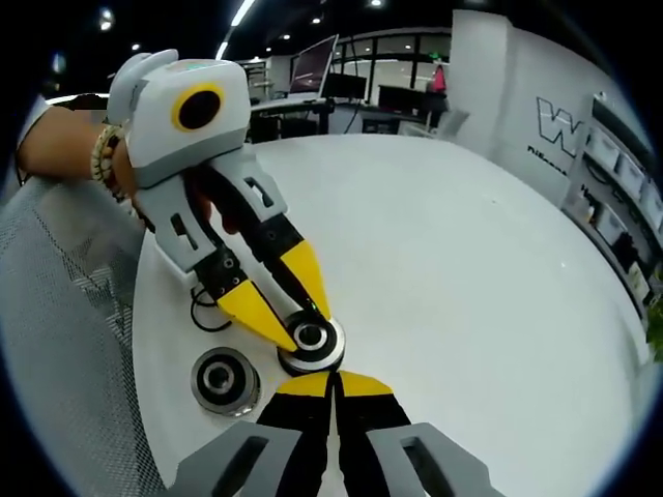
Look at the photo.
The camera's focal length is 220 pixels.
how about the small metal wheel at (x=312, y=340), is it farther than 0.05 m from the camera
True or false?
true
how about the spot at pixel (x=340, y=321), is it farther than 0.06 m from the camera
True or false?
true
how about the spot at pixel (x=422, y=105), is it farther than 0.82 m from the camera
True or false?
true
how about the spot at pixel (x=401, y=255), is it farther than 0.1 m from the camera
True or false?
true
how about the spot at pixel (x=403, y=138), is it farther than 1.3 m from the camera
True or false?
false
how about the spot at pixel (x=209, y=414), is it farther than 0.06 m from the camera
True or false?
true
